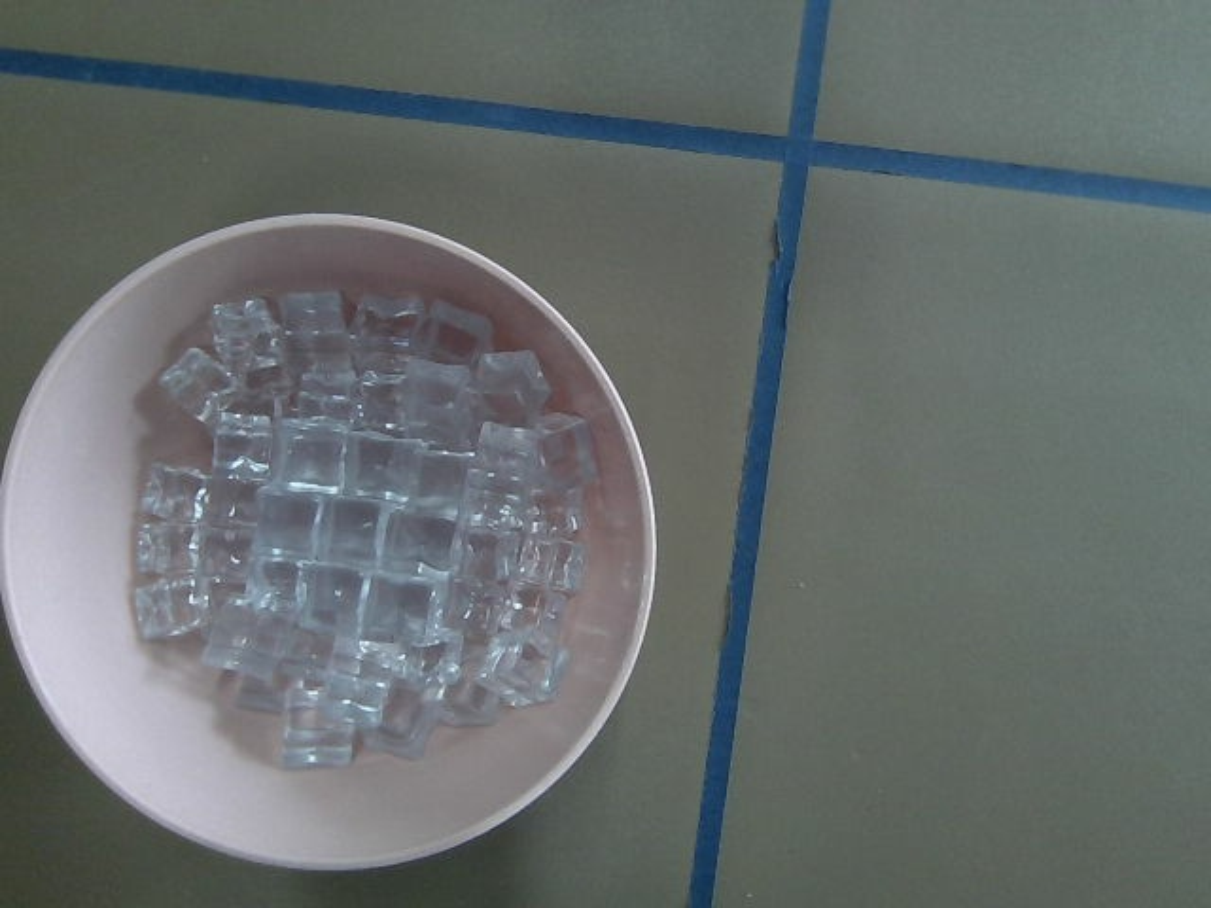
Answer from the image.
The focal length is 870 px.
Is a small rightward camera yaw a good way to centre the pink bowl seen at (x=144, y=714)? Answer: no
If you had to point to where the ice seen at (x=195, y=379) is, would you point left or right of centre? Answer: left
